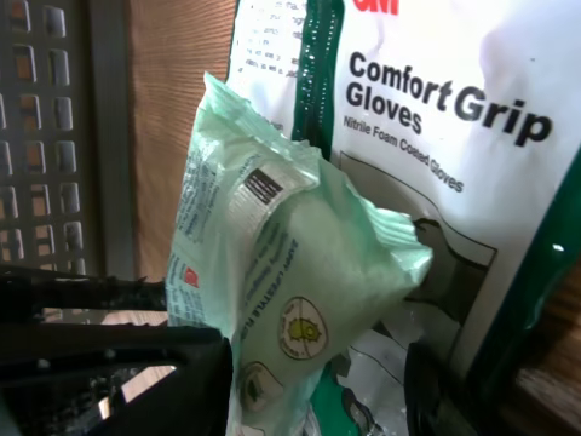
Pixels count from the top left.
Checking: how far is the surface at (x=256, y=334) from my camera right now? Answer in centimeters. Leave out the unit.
9.0

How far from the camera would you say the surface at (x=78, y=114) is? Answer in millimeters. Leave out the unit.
343

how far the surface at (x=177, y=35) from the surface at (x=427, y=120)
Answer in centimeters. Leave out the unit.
20.8

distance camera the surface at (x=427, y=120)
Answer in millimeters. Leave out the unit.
75

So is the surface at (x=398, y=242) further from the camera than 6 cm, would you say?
Yes.

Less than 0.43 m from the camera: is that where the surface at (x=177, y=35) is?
Yes.

